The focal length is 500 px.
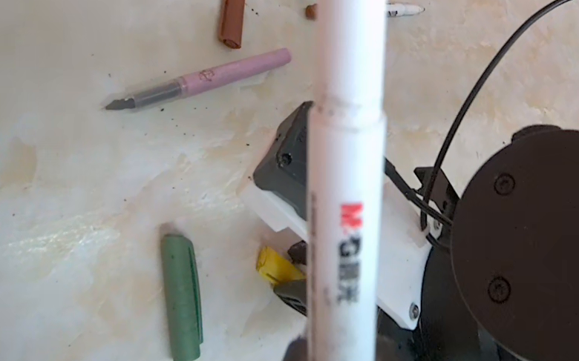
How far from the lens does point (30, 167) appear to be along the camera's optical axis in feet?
0.82

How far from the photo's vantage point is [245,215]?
0.31 metres

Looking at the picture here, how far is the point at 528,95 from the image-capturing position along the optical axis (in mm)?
497

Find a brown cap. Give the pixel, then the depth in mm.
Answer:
[231, 14], 307 mm

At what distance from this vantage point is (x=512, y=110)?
478mm

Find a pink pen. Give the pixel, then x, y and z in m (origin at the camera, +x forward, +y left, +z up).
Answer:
[223,73], at (0.299, 0.039, 0.062)

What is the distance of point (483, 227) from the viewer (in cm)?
14.2

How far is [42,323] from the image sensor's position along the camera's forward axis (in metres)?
0.25

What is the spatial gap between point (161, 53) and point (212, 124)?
1.90 inches

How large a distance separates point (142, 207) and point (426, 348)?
0.505 ft

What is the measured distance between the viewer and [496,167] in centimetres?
14.4

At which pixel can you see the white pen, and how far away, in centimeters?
(349, 104), 6.3 centimeters

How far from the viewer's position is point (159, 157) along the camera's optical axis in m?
0.28

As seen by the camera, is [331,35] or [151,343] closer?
[331,35]

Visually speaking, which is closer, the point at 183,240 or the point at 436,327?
the point at 436,327

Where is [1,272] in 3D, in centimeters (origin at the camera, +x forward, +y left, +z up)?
(24.3, 12.4, -3.4)

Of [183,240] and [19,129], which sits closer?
[19,129]

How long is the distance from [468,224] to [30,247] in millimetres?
198

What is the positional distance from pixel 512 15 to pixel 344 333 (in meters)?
0.53

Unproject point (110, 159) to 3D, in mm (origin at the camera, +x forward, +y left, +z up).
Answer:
(270, 91, 13)
